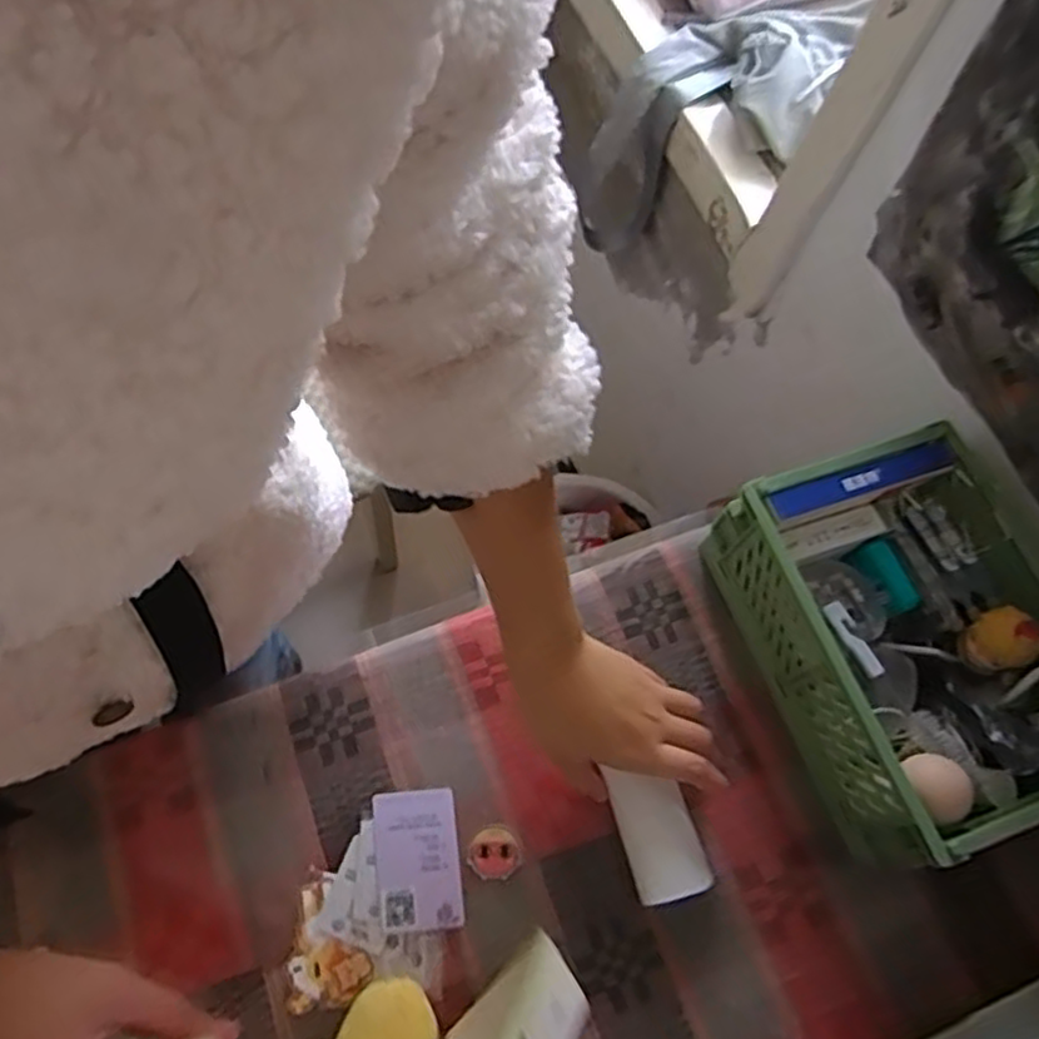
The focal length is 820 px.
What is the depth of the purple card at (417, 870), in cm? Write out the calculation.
Edge pixels: (411, 790), (423, 932)
Real size ≈ 9.2 cm
Size in pixels = √((423 - 411)² + (932 - 790)²) = 143 px
Depth = focal length · real size / size in pixels = 820 · 9.2 / 143 = 52.8 cm
